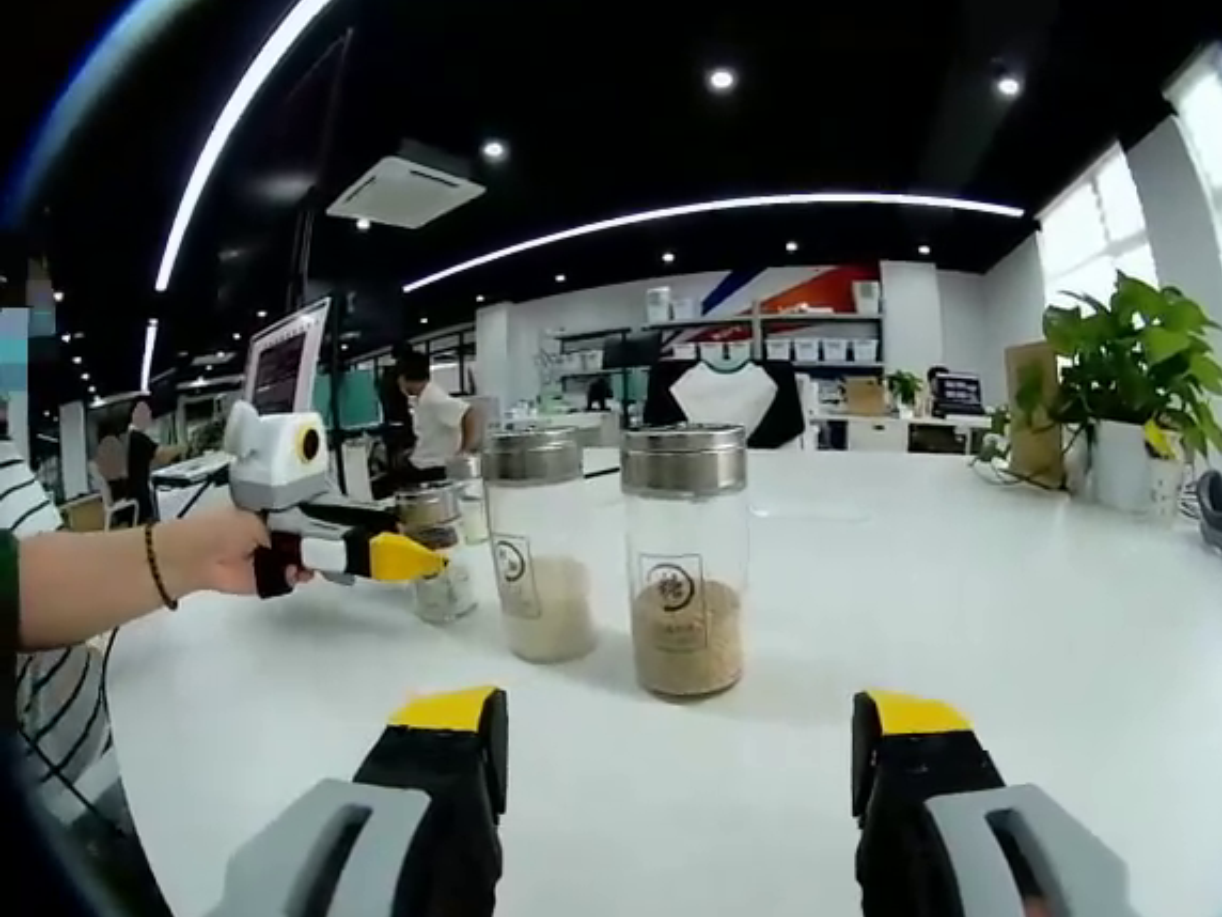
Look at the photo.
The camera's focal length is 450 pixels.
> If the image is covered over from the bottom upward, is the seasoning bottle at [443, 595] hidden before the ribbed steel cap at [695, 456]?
yes
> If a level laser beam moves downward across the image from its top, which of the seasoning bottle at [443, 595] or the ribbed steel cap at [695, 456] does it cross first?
the ribbed steel cap
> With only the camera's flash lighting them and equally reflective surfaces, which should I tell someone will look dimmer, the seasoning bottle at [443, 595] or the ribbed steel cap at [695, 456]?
the seasoning bottle
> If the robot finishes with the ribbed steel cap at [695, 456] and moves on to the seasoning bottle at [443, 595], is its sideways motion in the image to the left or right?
left
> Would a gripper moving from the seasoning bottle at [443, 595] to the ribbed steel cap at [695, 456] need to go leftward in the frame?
no
